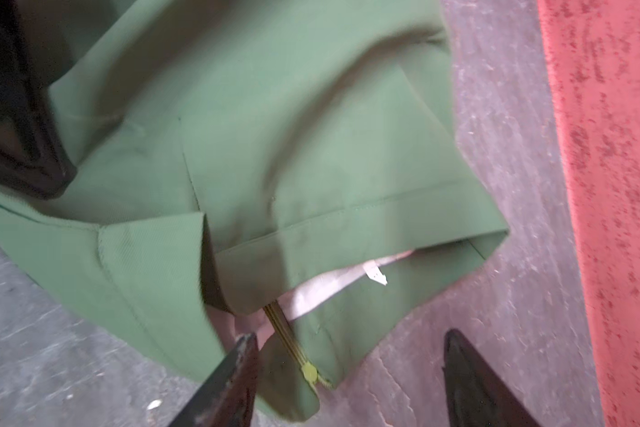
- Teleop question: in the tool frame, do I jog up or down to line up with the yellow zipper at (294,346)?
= down
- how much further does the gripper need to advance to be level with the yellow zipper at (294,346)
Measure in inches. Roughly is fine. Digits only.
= 3
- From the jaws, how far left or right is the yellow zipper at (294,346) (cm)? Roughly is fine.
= left: 4
